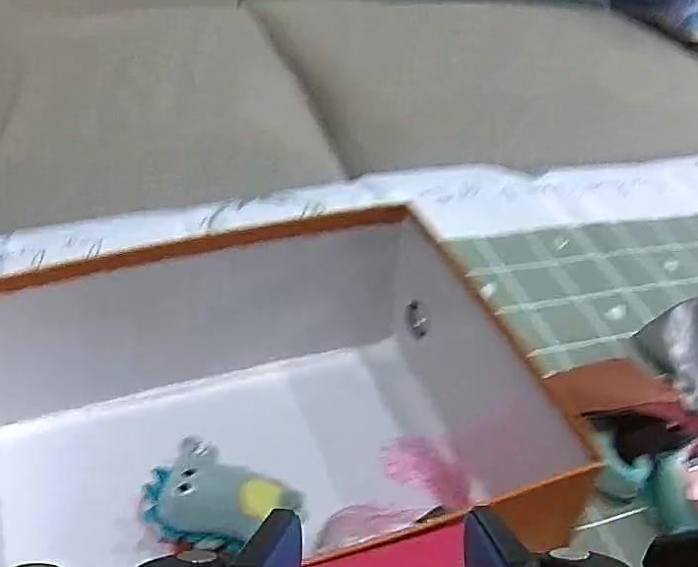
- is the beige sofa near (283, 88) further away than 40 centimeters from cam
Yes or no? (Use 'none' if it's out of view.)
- Yes
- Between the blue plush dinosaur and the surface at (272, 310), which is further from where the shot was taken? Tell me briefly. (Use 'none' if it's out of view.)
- The surface at (272, 310) is further.
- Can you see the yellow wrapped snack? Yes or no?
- No
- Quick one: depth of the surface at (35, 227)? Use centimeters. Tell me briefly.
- Looks like 60.7 centimeters.
